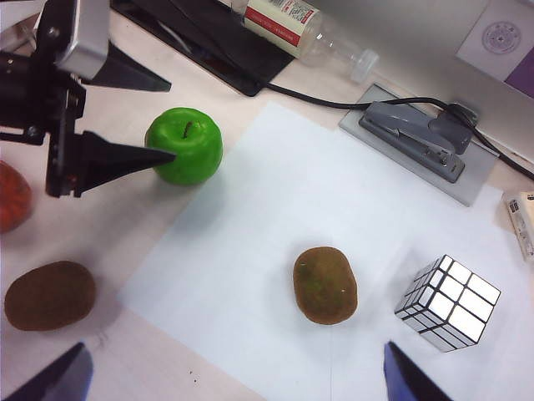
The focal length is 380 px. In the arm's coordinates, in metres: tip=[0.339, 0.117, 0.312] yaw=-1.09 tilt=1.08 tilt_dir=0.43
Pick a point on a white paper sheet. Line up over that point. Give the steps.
White paper sheet: at (297, 187)
Going straight down, the gripper lands at: (236, 398)
Gap right in the picture ≈ 0.057 m
Gap up in the picture ≈ 0.217 m
Picture right, in the arm's axes = (cos(yaw), sin(yaw)) = (cos(-1.09), sin(-1.09)) = (0.462, -0.887)
Picture up, in the arm's axes = (-sin(yaw), cos(yaw)) = (0.887, 0.462)
Move = gap right × picture right + gap up × picture up = 0.057 × (0.462, -0.887) + 0.217 × (0.887, 0.462) = (0.219, 0.050) m
New position = tip + move = (0.339, 0.117) + (0.219, 0.050) = (0.558, 0.167) m
Distance to move = √(0.219² + 0.050²) = 0.225 m
Lined up before the move (within 0.02 m)? 0.225 ≥ 0.02, so no
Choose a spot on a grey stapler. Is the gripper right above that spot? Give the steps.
Grey stapler: at (432, 141)
Going straight down, the gripper lands at: (236, 398)
Gap right in the picture ≈ 0.207 m
Gap up in the picture ≈ 0.263 m
Picture right, in the arm's axes = (cos(yaw), sin(yaw)) = (cos(-1.09), sin(-1.09)) = (0.462, -0.887)
Picture up, in the arm's axes = (-sin(yaw), cos(yaw)) = (0.887, 0.462)
Move = gap right × picture right + gap up × picture up = 0.207 × (0.462, -0.887) + 0.263 × (0.887, 0.462) = (0.329, -0.062) m
New position = tip + move = (0.339, 0.117) + (0.329, -0.062) = (0.668, 0.055) m
Distance to move = √(0.329² + (-0.062)²) = 0.335 m
Lined up (within 0.02 m)? 0.335 ≥ 0.02, so no
